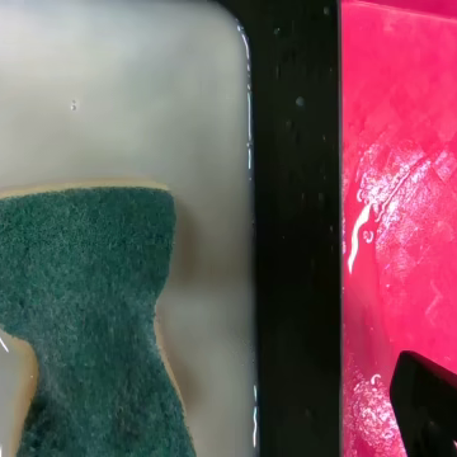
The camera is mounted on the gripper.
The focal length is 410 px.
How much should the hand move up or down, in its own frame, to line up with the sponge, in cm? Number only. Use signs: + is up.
2.1

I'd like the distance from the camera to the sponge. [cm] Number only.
10.7

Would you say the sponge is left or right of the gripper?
left

